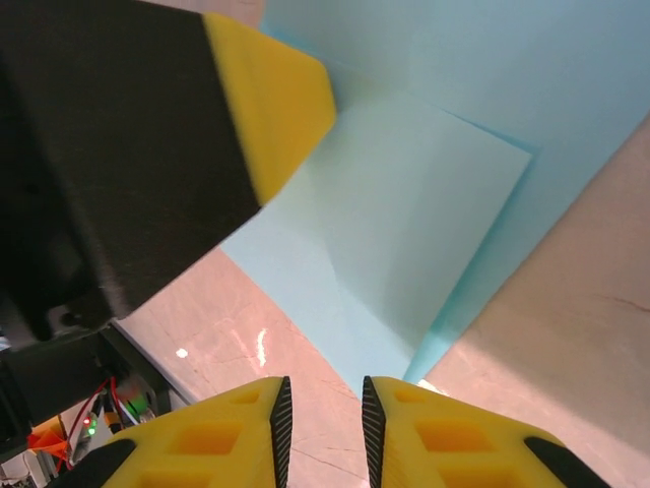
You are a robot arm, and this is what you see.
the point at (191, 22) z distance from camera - 66 millimeters.
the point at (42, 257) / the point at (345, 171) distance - 74 millimeters.
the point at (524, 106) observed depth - 78 millimeters.
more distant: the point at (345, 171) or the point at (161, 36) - The point at (345, 171).
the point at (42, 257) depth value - 76 millimeters.
